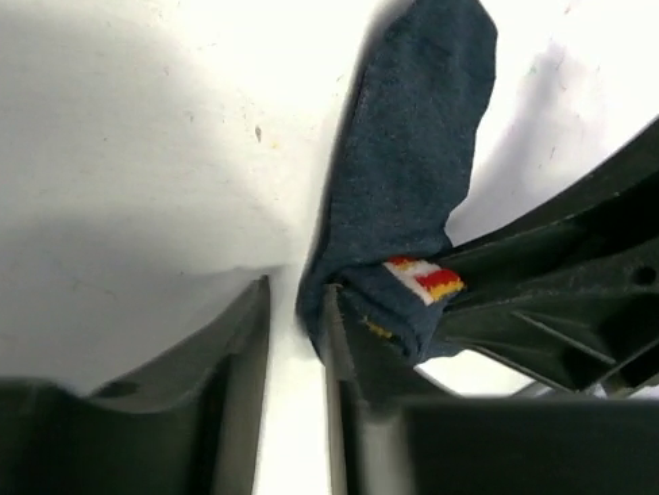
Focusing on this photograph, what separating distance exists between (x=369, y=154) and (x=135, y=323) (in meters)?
0.088

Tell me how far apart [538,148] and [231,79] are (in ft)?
0.695

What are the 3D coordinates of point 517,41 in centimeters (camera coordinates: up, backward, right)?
(9.3, -23.5, 8.5)

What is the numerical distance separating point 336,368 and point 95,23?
0.083m

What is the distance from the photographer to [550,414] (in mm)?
33

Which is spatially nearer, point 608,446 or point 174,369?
point 608,446

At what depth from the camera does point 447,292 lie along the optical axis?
0.636 ft

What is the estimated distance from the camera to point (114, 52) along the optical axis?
0.359ft

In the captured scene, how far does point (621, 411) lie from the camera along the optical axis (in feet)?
0.111

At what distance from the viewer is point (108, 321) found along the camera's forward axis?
13.1 cm

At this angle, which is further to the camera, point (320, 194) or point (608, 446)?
point (320, 194)

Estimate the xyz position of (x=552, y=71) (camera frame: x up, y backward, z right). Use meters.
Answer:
(0.092, -0.273, 0.116)

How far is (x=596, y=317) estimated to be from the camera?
0.208m

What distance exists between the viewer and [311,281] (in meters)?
0.178

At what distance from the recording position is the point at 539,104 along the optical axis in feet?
0.899

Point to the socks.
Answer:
(408, 160)

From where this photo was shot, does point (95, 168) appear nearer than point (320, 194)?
Yes
